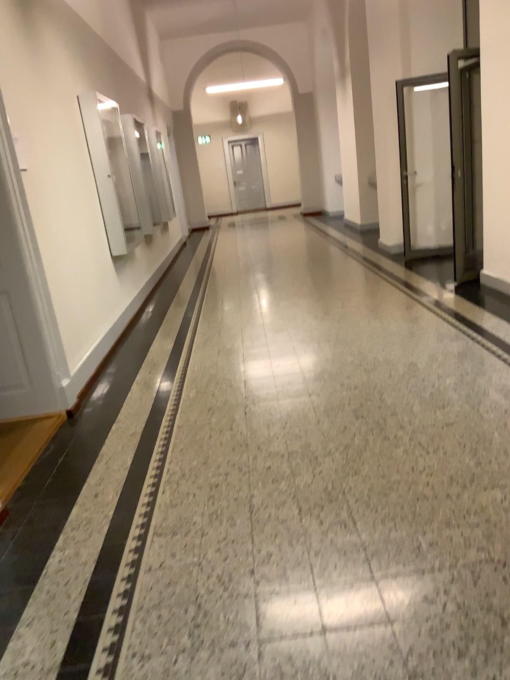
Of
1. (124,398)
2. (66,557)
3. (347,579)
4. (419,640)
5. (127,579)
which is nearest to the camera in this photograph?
(419,640)

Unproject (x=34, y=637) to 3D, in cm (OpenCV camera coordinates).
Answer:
(-72, 97, 184)

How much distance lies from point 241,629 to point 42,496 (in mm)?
1339

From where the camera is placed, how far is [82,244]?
4676mm

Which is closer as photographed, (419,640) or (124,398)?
(419,640)

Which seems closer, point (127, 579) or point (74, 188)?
point (127, 579)

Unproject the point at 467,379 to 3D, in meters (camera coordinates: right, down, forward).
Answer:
(1.26, 0.25, 3.38)

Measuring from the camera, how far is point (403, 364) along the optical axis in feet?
12.3

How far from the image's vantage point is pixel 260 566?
2.02m

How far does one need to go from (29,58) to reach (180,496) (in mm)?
3294

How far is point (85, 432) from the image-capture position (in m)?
3.33

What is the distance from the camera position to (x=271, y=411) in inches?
130

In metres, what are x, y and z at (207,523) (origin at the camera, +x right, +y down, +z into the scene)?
(-0.20, 0.76, 2.31)

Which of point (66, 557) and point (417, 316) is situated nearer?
point (66, 557)

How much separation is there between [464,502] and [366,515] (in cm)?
39

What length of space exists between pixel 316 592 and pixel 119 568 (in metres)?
0.75

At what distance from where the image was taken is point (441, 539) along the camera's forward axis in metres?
2.04

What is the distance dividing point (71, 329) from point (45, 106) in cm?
166

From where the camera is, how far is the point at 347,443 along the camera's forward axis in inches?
111

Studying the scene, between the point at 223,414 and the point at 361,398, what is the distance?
2.68ft

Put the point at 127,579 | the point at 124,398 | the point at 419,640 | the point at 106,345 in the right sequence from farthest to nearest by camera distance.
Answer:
1. the point at 106,345
2. the point at 124,398
3. the point at 127,579
4. the point at 419,640

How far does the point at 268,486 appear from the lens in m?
2.53

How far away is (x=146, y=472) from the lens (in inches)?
110
